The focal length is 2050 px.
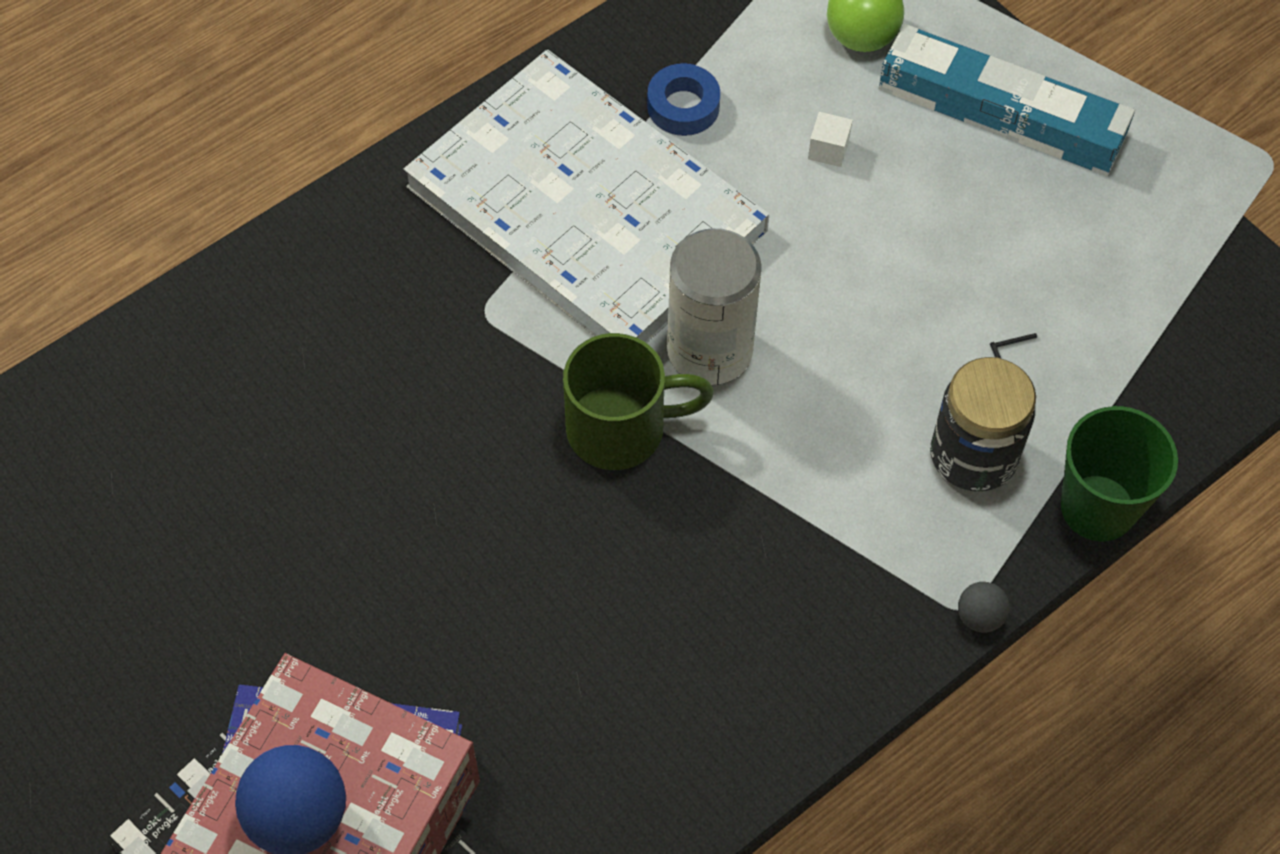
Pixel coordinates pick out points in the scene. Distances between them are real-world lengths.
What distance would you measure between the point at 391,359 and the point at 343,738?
37.1cm

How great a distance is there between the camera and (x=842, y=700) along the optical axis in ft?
4.726

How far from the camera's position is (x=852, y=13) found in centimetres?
167.4

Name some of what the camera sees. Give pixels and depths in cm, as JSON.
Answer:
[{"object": "box", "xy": [1006, 99], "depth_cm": 165.1}, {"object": "ball", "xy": [983, 606], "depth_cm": 143.6}]

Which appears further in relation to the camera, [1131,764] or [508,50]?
[508,50]

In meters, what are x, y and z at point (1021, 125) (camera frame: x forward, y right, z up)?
(1.654, 0.308, 0.244)

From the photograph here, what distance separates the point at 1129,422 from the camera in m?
1.467

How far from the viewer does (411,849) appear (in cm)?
126.5

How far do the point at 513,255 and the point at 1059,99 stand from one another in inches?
18.11

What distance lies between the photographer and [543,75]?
1.674 meters

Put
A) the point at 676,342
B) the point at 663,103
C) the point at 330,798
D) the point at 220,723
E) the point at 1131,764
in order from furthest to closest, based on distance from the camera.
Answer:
1. the point at 1131,764
2. the point at 663,103
3. the point at 676,342
4. the point at 220,723
5. the point at 330,798

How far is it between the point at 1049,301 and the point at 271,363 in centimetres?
60.6

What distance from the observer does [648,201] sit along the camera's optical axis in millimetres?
1614

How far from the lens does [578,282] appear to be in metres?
1.577

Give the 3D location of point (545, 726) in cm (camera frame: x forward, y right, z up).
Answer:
(143.0, -6.6, -20.9)

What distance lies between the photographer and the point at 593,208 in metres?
1.611

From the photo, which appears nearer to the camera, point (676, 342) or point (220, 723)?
point (220, 723)

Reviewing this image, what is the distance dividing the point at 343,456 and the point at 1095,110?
2.165ft
